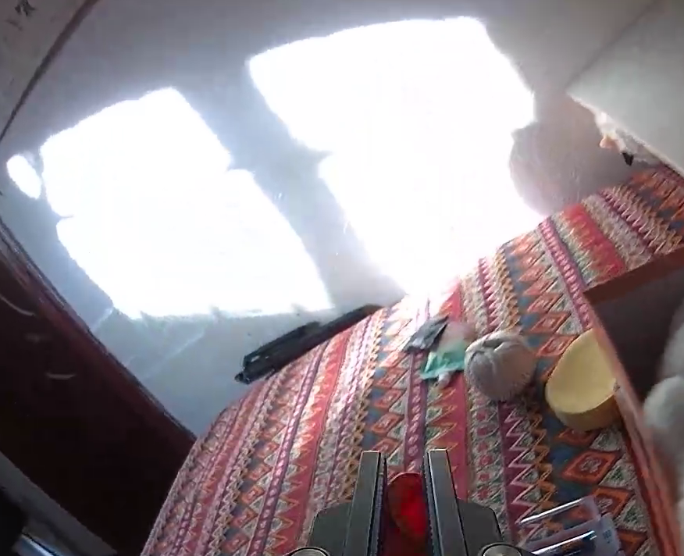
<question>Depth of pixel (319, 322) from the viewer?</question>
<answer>approx. 98.2 centimetres</answer>
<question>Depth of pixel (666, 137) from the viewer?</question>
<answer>approx. 48.9 centimetres</answer>
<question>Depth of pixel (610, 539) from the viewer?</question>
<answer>approx. 25.5 centimetres</answer>
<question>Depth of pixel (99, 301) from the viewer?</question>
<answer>approx. 105.8 centimetres</answer>
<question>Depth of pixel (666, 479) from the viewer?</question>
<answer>approx. 16.0 centimetres</answer>
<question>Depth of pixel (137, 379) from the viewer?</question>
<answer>approx. 114.9 centimetres</answer>
